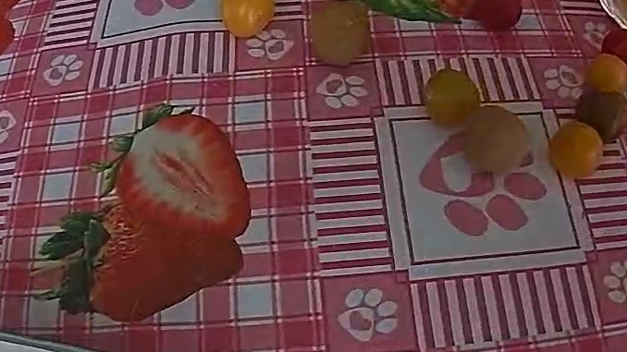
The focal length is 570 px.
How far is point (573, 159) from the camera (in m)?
0.20
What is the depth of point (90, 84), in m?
0.23
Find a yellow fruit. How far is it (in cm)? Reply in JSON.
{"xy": [452, 93], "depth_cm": 20.7}
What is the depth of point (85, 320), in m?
0.18
